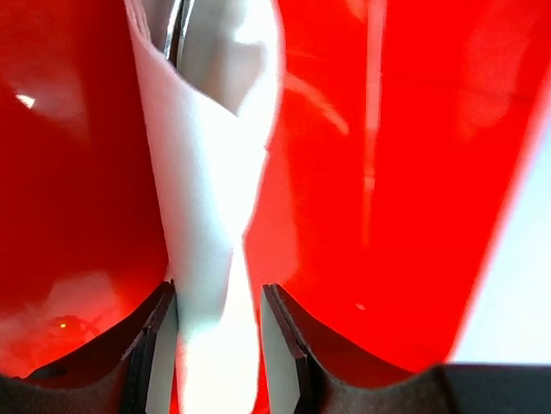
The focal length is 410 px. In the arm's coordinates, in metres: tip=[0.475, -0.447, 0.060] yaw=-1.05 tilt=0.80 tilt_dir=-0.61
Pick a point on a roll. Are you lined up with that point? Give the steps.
Roll: pixel (206, 180)
Where the gripper would land if it went straight down: (218, 295)
Error right in the image ≈ -0.008 m
Error up in the image ≈ 0.048 m
Image right, in the arm's axes = (cos(yaw), sin(yaw)) = (cos(-1.05), sin(-1.05)) = (0.498, -0.867)
Image up, in the arm's axes = (-sin(yaw), cos(yaw)) = (0.867, 0.498)
Move = error right · image right + error up · image up = -0.008 · (0.498, -0.867) + 0.048 · (0.867, 0.498) = (0.038, 0.031) m
Goal = tip + move = (0.475, -0.447) + (0.038, 0.031) = (0.513, -0.416) m
Length of the move = √(0.038² + 0.031²) = 0.049 m
Lined up (within 0.02 m)? 0.049 ≥ 0.02, so no
